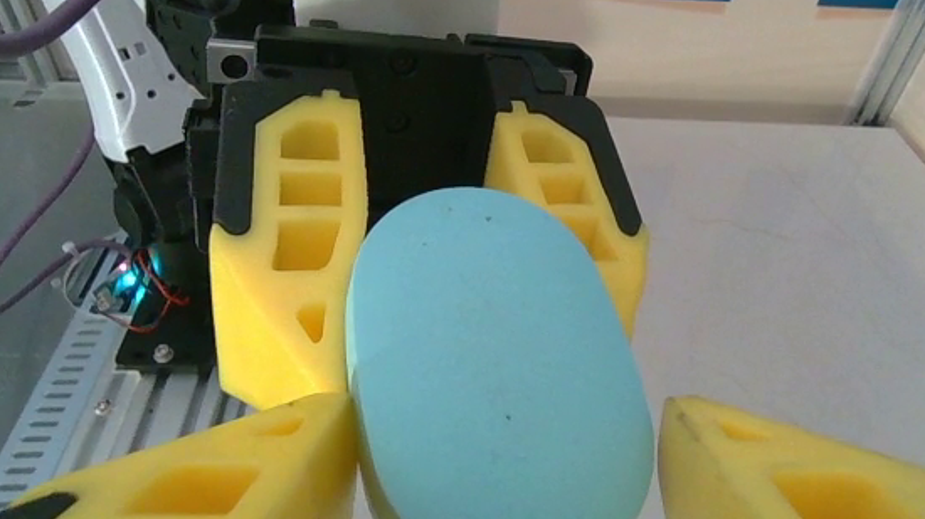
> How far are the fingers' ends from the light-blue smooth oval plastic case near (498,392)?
10 millimetres
